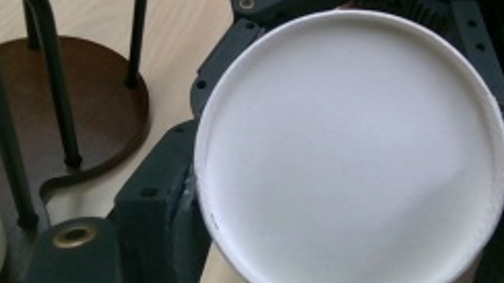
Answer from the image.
Grasp planning: width of the white paper cup seen at x=354, y=151? [millimeters] Use a full sentence. The white paper cup seen at x=354, y=151 is approximately 55 millimeters in width.
